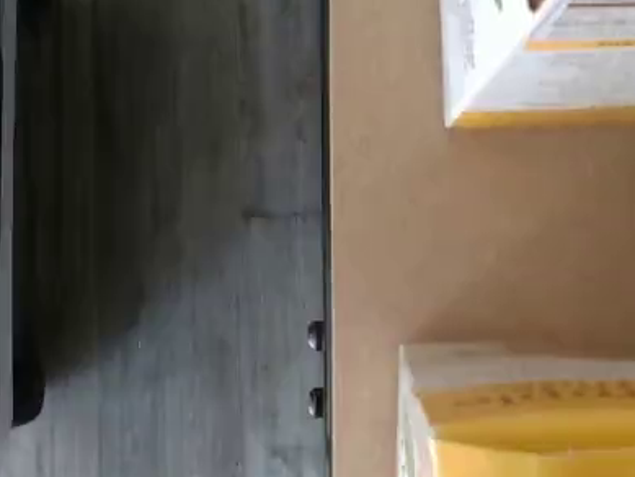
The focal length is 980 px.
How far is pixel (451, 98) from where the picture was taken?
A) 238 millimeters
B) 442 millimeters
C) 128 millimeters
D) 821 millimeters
A

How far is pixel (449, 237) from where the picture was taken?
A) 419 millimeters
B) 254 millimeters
B

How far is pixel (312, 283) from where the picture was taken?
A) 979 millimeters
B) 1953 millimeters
A

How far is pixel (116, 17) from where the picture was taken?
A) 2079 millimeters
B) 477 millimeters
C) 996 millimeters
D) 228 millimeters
C

